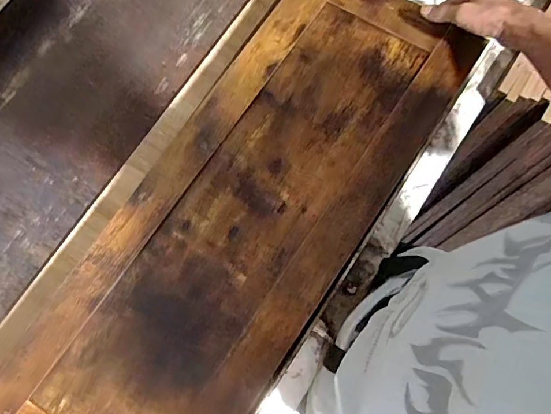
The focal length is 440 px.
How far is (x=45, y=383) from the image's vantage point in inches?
20.34

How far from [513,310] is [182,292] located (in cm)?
40.0

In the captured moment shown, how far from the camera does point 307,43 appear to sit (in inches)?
28.32

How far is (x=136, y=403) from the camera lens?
1.712 feet

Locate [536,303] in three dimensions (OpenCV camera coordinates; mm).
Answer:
(144, 56, 264)

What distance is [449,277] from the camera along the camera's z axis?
35.9cm

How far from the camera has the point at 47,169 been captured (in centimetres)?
69.6

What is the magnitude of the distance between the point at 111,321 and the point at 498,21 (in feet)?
2.052

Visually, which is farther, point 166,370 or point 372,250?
point 372,250

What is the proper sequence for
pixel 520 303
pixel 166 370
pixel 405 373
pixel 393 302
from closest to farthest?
pixel 520 303, pixel 405 373, pixel 393 302, pixel 166 370

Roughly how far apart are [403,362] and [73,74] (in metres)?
0.700

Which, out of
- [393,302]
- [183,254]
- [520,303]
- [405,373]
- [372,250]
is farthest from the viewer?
[372,250]

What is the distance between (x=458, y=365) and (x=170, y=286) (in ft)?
1.279

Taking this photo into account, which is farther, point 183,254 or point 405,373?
point 183,254

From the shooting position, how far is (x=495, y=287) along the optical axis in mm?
305

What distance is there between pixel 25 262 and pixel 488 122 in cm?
81.6

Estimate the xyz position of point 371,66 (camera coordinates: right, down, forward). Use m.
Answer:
(0.139, -0.209, 0.712)

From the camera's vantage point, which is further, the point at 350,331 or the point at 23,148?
the point at 23,148

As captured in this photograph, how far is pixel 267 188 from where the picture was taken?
25.04 inches

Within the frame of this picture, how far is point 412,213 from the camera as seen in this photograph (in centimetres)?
73.1

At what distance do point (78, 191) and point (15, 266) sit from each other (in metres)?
0.157

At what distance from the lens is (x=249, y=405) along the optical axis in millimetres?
525

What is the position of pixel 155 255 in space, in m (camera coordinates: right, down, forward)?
(-0.168, 0.068, 0.584)
